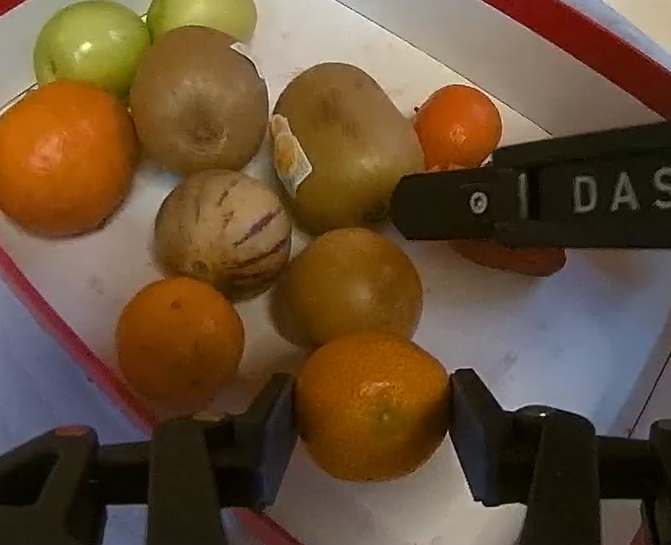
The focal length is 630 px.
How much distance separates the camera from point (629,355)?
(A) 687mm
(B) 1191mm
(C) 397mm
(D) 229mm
D

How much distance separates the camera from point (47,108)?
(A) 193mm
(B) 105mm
A

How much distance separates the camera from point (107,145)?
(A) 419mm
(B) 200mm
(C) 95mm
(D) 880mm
B

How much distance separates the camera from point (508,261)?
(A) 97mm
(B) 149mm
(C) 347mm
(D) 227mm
D

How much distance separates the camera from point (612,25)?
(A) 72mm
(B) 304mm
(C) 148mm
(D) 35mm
B

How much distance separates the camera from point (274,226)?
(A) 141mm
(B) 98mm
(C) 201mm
C

